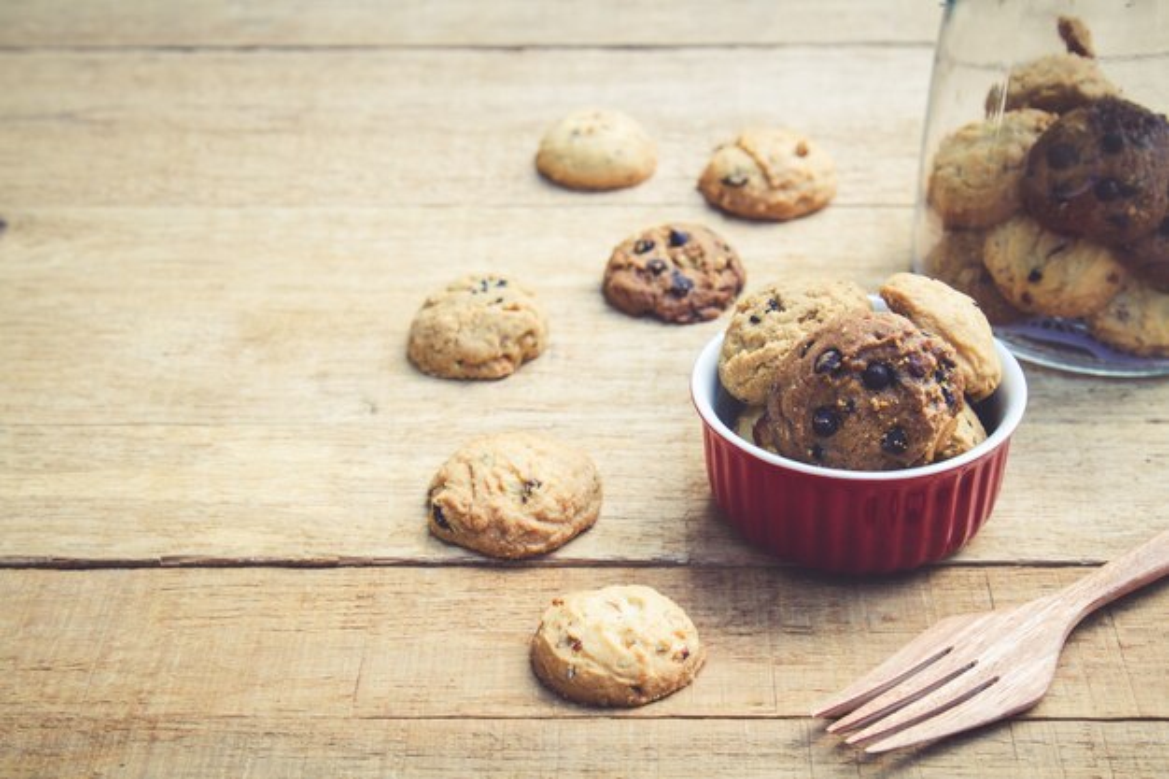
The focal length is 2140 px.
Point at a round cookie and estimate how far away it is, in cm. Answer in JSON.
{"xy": [865, 395], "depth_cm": 53.5}
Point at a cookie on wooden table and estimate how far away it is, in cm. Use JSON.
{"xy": [514, 495], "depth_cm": 59.9}
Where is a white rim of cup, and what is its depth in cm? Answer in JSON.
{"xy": [983, 449], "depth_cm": 55.3}
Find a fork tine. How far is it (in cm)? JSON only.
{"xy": [895, 667], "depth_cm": 54.1}
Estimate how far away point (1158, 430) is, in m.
0.63
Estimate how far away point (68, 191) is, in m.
0.79
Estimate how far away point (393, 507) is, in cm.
61.9
